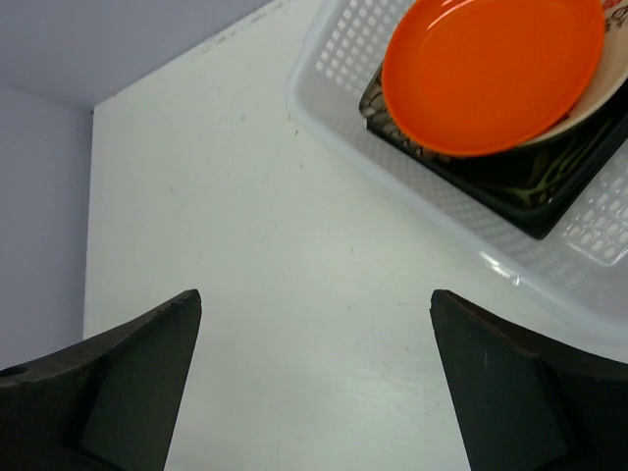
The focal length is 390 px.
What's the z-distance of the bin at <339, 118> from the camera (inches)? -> ~14.7 in
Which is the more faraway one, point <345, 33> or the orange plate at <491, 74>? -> point <345, 33>
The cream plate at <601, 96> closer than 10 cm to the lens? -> no
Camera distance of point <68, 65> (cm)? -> ~68.8 cm
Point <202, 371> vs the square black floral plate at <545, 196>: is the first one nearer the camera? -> no
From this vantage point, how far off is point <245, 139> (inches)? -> ~21.6 in
